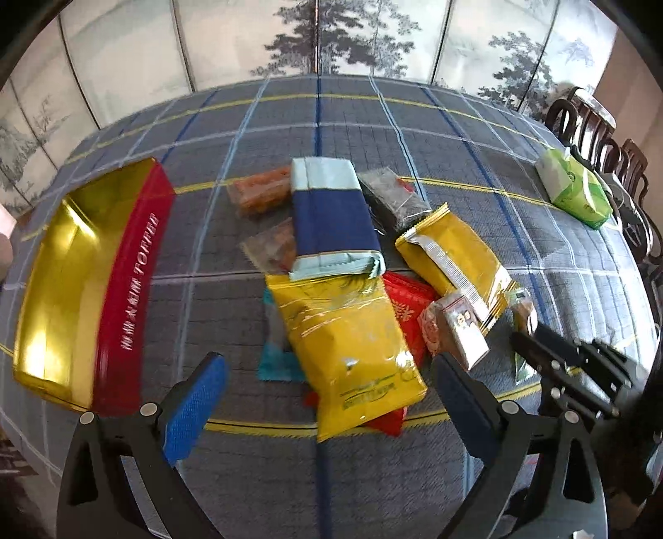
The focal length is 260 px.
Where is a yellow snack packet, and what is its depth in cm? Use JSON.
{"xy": [348, 343], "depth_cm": 12.3}
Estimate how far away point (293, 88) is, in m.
0.345
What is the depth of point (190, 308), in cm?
17.0
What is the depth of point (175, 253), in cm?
19.1
